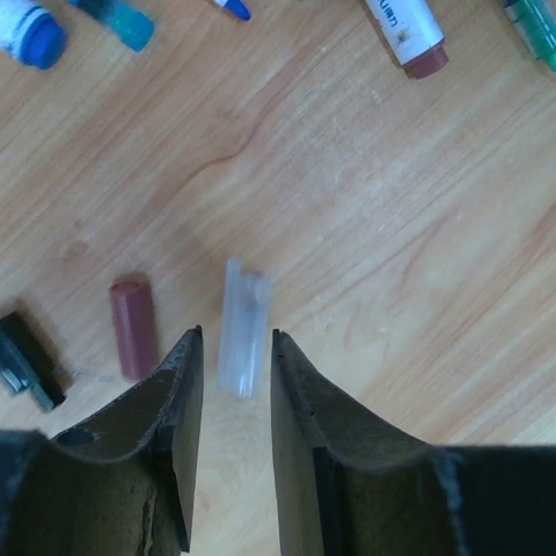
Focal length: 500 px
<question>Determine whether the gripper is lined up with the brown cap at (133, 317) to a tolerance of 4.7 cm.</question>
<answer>yes</answer>
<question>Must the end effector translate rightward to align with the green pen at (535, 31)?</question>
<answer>yes</answer>
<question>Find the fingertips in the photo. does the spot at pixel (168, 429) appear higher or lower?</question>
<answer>The spot at pixel (168, 429) is lower in the photo.</answer>
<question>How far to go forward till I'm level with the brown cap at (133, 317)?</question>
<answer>Around 0.9 cm to go.</answer>
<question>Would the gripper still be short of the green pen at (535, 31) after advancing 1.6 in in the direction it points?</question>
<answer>yes</answer>
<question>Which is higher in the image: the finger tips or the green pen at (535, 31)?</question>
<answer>The green pen at (535, 31) is higher in the image.</answer>
